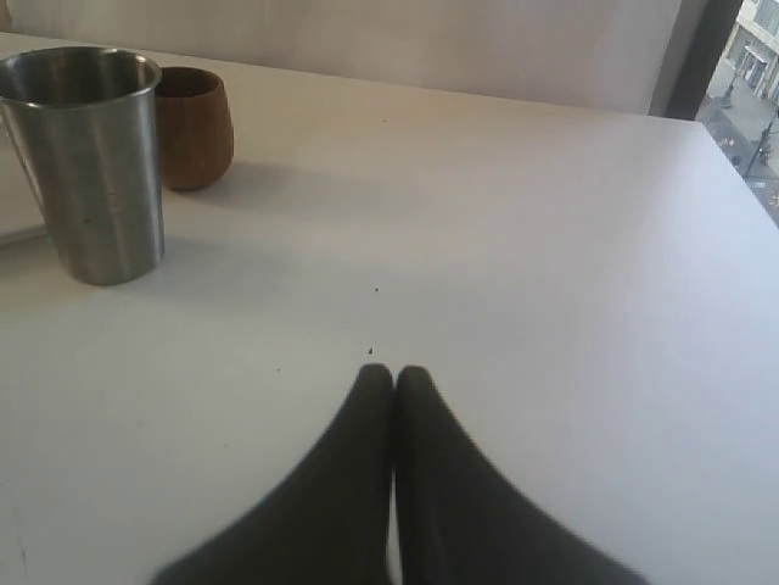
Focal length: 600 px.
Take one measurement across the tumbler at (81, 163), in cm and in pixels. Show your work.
Real span ≈ 13.5 cm
Edge pixels: (79, 46), (84, 281)
Span in pixels = √((84 − 79)² + (281 − 46)²) = 235 px
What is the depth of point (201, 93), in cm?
45.7
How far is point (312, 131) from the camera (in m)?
0.570
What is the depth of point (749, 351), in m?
0.367
